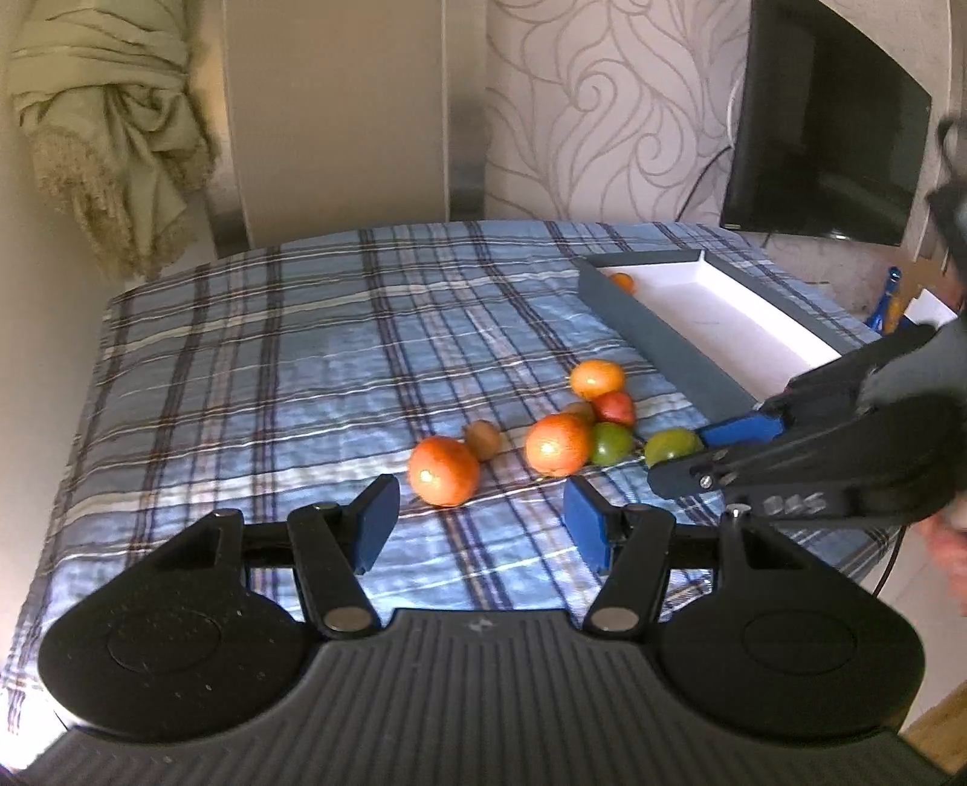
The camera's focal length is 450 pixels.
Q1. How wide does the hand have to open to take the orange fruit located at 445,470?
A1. 39mm.

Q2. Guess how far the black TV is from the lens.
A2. 650mm.

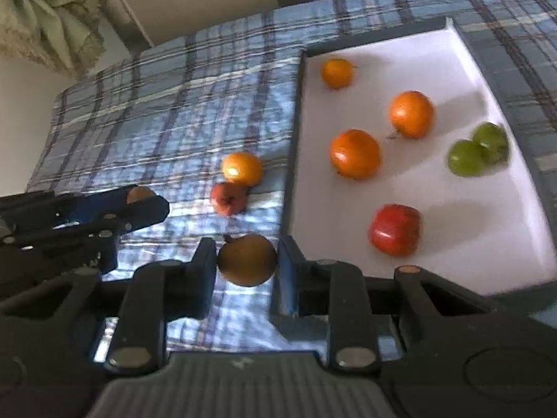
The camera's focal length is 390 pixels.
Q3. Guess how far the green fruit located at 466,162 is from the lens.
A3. 245mm.

